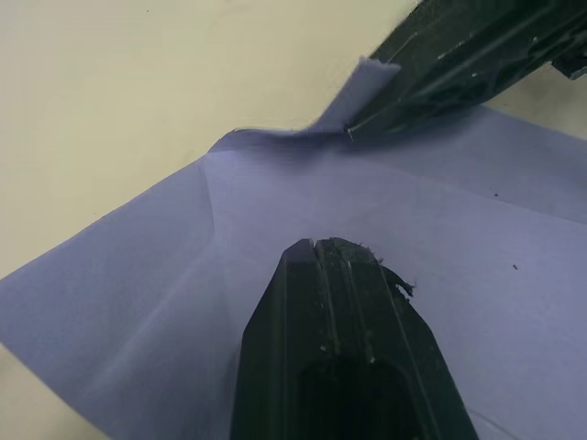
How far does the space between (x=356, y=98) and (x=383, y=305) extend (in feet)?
0.19

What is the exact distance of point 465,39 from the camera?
0.08m

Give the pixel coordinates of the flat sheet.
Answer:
(164, 303)

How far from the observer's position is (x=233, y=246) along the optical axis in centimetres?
10.3

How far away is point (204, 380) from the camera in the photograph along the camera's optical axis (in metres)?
0.08

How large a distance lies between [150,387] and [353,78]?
8.4 centimetres

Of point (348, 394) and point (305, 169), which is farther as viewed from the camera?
point (305, 169)

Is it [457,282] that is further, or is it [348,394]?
[457,282]

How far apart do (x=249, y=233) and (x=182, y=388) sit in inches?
1.77

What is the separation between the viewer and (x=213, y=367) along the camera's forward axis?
0.08m

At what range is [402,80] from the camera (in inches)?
3.62

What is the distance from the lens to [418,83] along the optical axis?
0.09 meters

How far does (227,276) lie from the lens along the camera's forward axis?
0.10m

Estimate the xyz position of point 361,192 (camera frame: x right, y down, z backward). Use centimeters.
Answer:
(2.1, -0.8, -11.1)

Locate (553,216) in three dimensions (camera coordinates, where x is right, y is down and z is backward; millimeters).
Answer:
(75, -1, -103)

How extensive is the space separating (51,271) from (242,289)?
4.2 cm

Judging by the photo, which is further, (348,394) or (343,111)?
(343,111)

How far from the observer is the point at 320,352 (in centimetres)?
5.6
